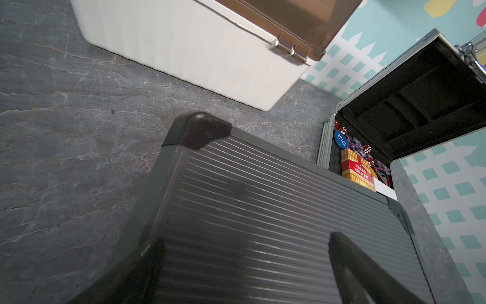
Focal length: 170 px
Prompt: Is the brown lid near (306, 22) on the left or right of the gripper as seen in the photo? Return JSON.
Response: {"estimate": "right"}

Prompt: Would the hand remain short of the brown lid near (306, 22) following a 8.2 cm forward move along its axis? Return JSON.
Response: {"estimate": true}

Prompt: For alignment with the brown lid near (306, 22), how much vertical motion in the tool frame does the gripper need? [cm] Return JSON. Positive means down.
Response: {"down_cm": -12.3}

